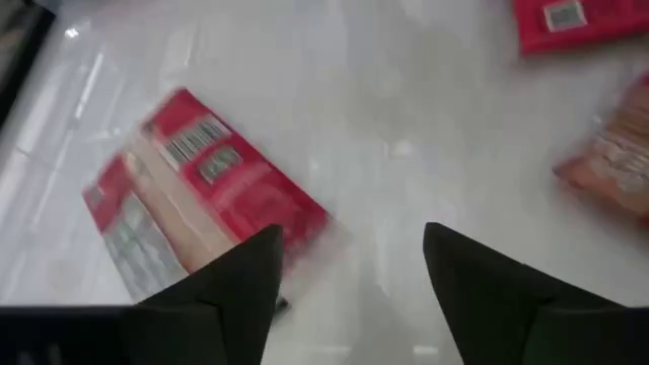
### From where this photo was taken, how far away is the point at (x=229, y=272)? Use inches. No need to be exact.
The z-distance from the camera to the point at (x=229, y=272) is 3 inches.

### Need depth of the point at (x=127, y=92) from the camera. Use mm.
The point at (x=127, y=92) has a depth from the camera of 274 millimetres.

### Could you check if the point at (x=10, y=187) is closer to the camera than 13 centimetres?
No.

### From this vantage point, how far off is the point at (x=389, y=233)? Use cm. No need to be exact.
Relative to the camera, the point at (x=389, y=233) sits at a depth of 14 centimetres.

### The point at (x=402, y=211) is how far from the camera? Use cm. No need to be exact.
The depth of the point at (x=402, y=211) is 14 centimetres.

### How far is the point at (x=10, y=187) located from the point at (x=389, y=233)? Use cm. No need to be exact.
The point at (x=389, y=233) lies at a distance from the point at (x=10, y=187) of about 34 centimetres.

